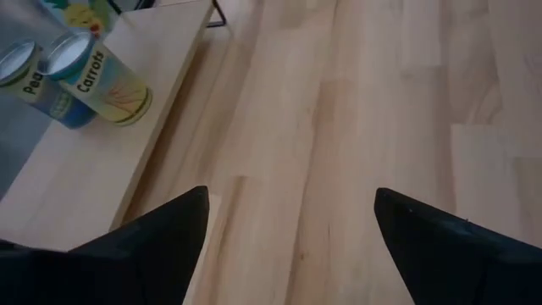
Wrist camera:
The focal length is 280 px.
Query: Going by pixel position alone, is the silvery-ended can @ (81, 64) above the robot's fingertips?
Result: Yes.
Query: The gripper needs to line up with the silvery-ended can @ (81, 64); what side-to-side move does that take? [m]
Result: 0.204 metres left, roughly.
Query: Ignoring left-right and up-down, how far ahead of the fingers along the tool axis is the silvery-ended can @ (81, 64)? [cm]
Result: Still 19.1 centimetres.
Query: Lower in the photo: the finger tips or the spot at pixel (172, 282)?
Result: The spot at pixel (172, 282) is lower in the photo.
